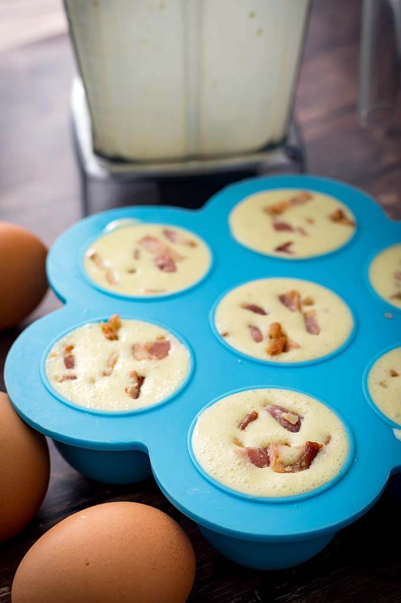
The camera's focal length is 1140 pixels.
The chopped bacon piece at (299, 460) sits 15in from the camera.
The direct distance between the liquid egg batter at (270, 442) and the surface at (115, 64) works out to 8in.
Measured from the camera, the farther of the liquid egg batter at (270, 442) and the surface at (115, 64) is the surface at (115, 64).
The nearer to the camera, of the surface at (376, 427) and the surface at (286, 279), is the surface at (376, 427).
